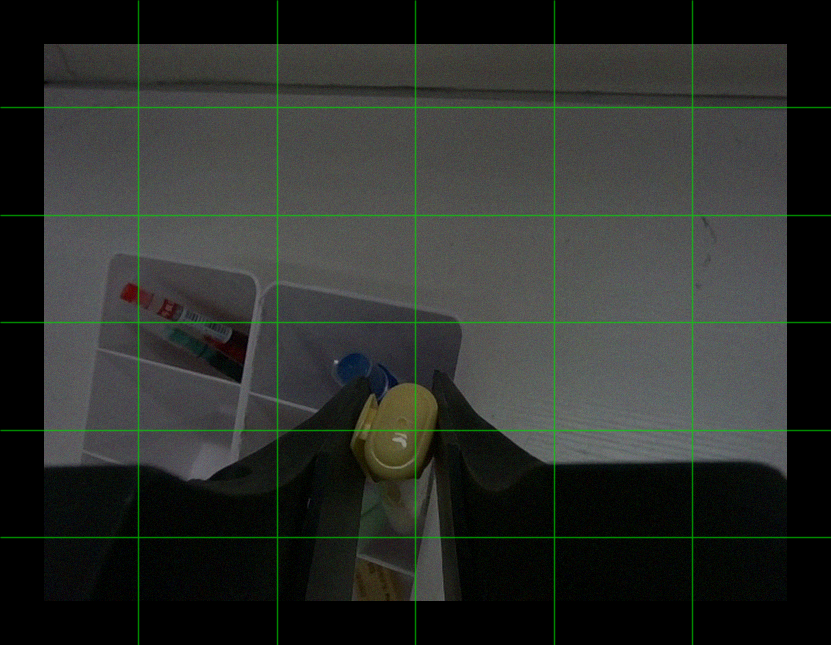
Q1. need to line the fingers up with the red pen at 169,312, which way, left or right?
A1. left

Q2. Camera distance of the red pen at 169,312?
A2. 24.1 cm

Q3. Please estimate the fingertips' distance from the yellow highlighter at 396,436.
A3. 4.3 cm

